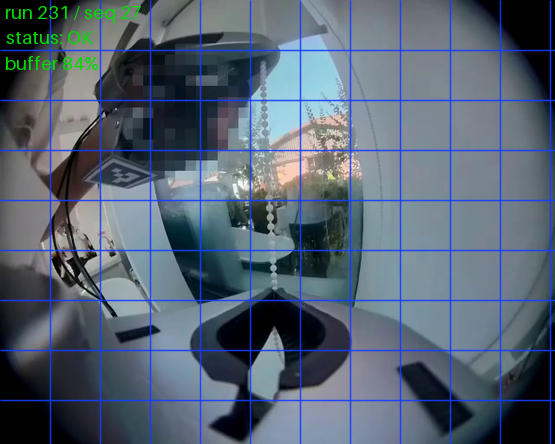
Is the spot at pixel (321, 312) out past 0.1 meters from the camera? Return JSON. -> {"value": false}
